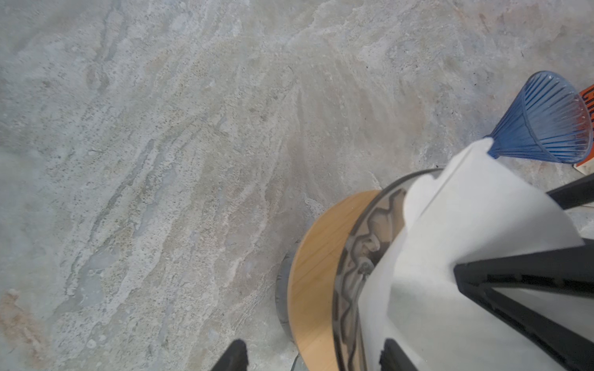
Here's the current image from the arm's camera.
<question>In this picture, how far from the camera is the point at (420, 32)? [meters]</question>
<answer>0.352</answer>
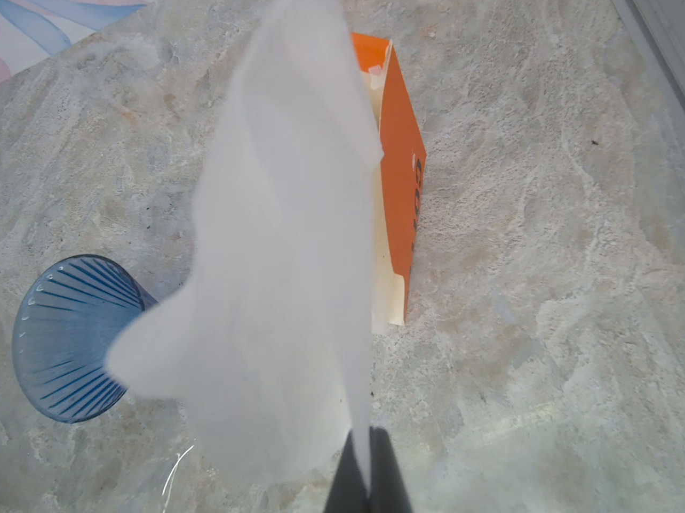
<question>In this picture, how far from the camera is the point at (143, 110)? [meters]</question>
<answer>0.346</answer>
